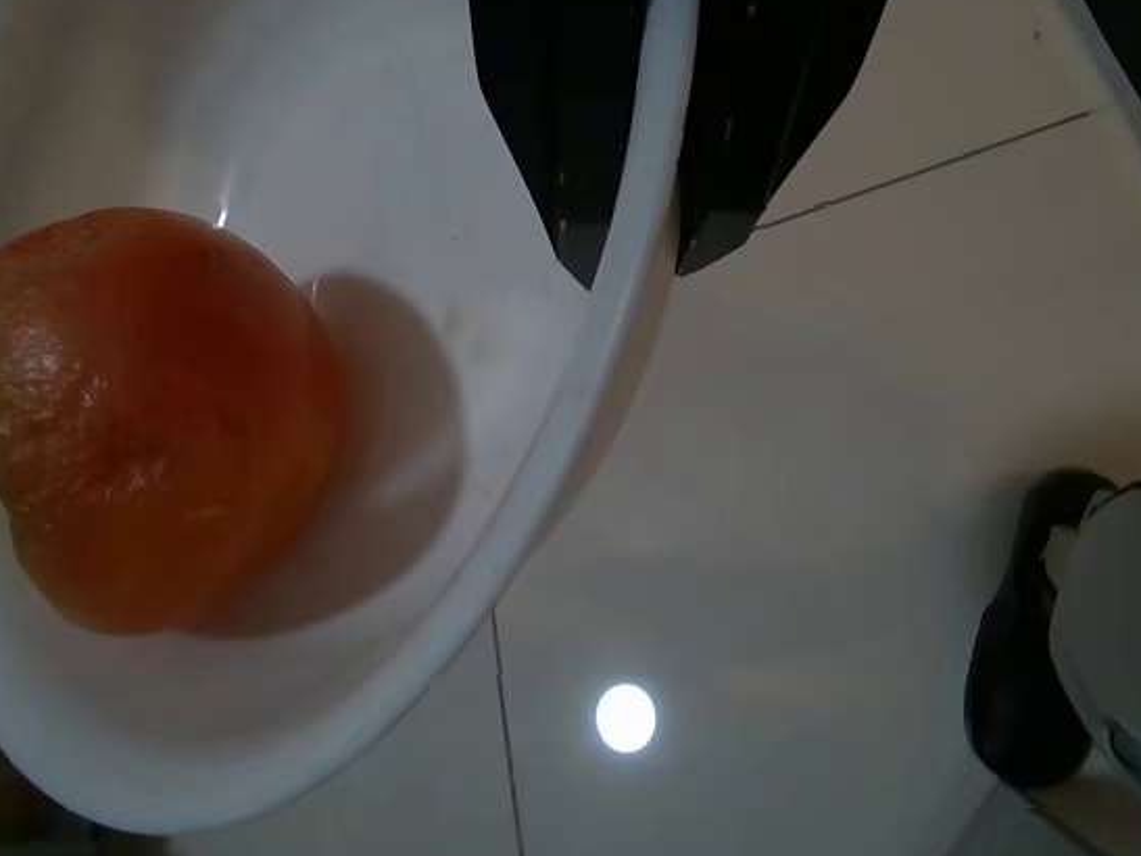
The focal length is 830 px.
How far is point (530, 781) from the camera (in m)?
0.631
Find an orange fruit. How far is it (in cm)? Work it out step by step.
Position in the image: (142, 374)
Endpoints: (79, 217), (234, 598)
Apparent size = sqrt((234 - 79)**2 + (598 - 217)**2) = 411 px
Physical size ~ 6.5 cm
Distance from the camera = focal length * physical size / apparent size = 830 * 6.5 / 411 = 13.1 cm
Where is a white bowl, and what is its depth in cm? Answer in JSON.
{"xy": [232, 49], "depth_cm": 16.3}
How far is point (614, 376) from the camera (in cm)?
7.1
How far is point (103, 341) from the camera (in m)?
0.120
